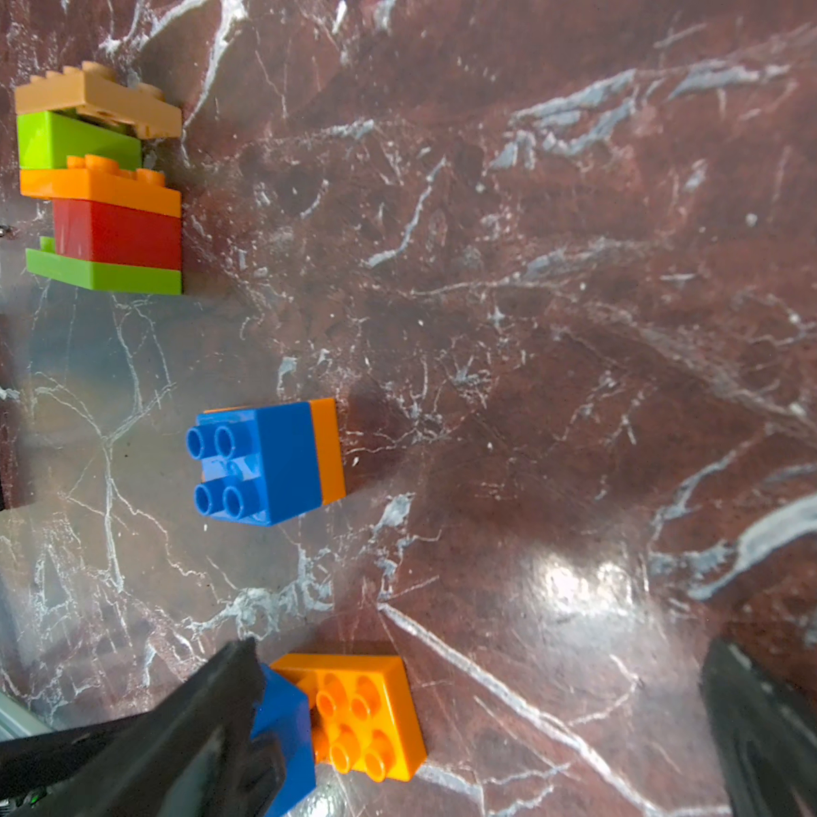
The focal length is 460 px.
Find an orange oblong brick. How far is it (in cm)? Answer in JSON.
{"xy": [90, 180], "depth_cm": 16.0}
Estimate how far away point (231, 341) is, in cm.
18.0
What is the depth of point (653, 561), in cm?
10.5
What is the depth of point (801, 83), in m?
0.08
